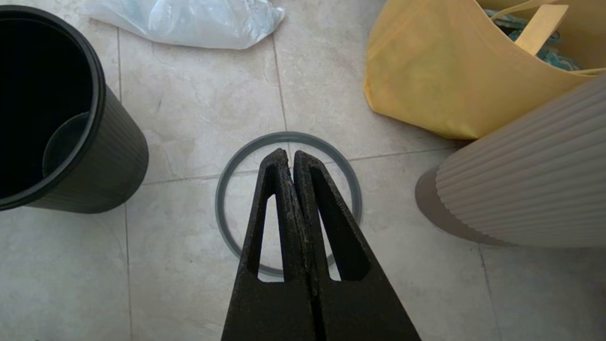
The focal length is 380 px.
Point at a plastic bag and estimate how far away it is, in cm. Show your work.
Location: (182, 3)
Edge pixels: (86, 5), (272, 5)
Apparent size = 272 - 86 = 186 px
Real size ≈ 34.8 cm
Depth = focal length × real size / apparent size = 380 × 34.8 / 186 = 71.1 cm
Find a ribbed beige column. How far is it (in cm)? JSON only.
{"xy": [539, 186], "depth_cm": 39.9}
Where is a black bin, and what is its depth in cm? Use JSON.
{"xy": [13, 134], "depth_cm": 62.4}
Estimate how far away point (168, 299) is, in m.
0.65
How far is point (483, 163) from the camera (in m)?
0.48
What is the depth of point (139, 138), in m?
0.64
